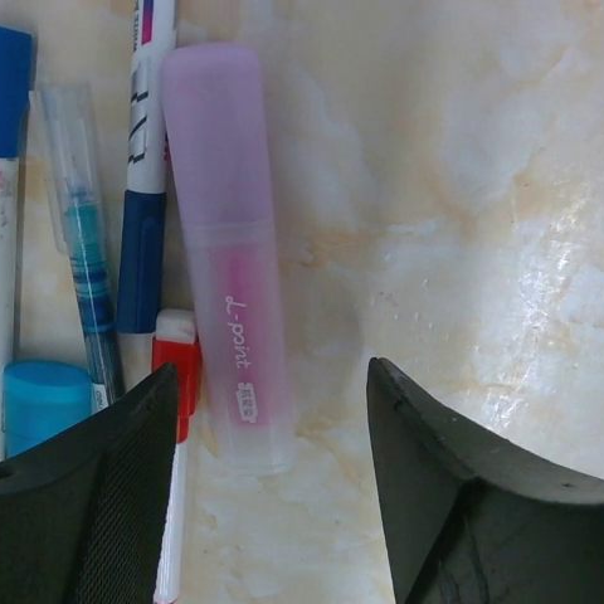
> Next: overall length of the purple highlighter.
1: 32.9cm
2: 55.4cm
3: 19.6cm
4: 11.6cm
4
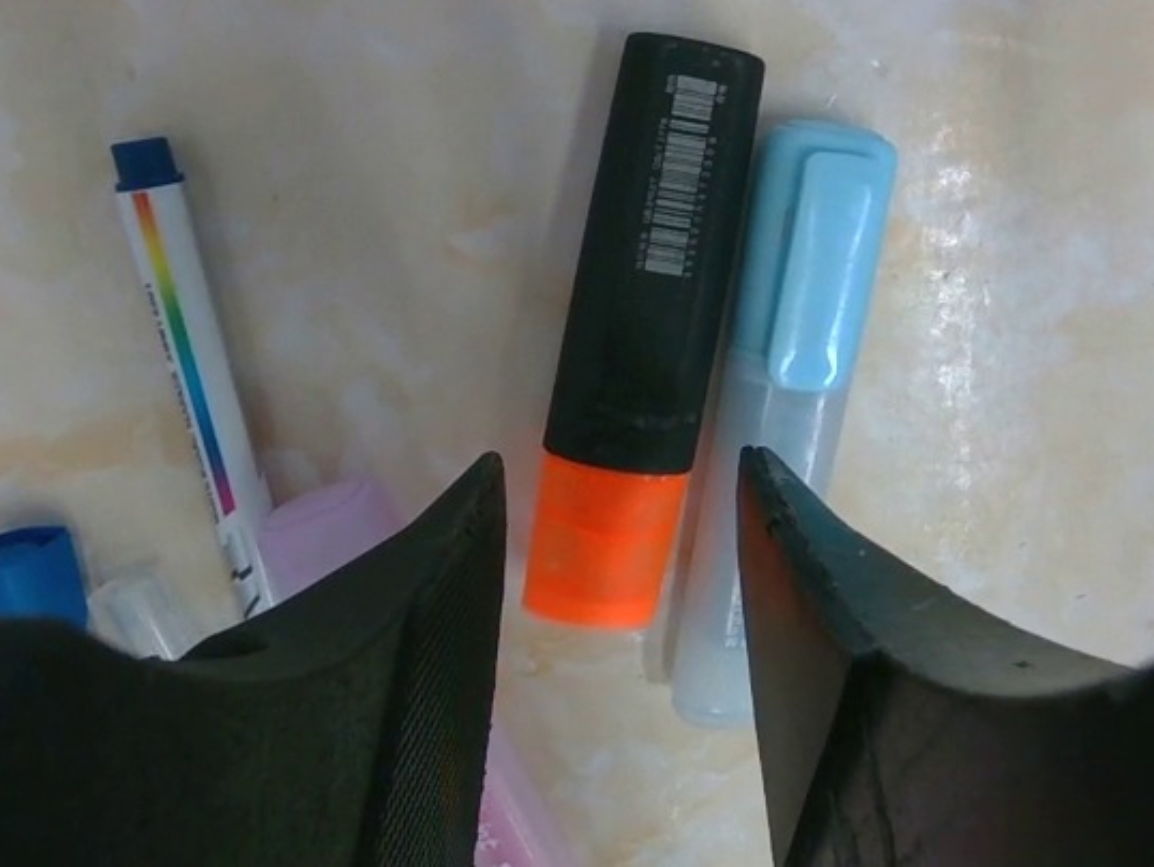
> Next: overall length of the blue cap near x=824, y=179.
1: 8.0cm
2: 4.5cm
2
